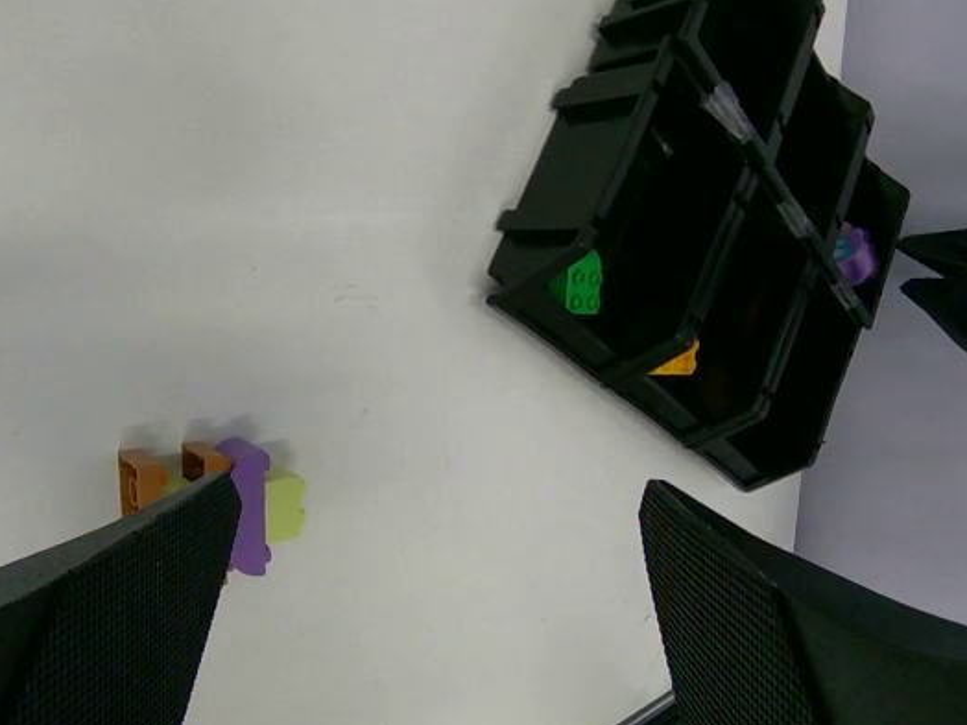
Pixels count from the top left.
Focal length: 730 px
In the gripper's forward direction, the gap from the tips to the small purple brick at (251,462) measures 11.2 cm.
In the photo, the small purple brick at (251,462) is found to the left of the gripper.
